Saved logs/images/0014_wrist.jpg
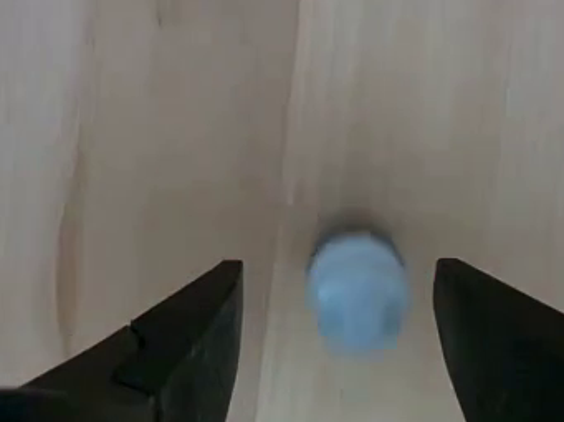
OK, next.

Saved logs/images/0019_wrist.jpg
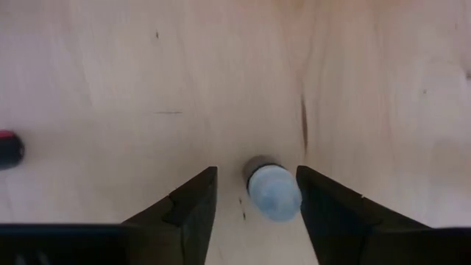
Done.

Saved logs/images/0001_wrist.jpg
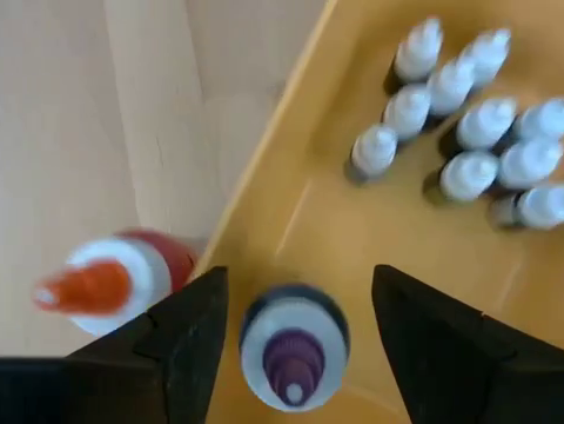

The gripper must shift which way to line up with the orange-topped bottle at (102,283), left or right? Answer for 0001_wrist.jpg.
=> Left
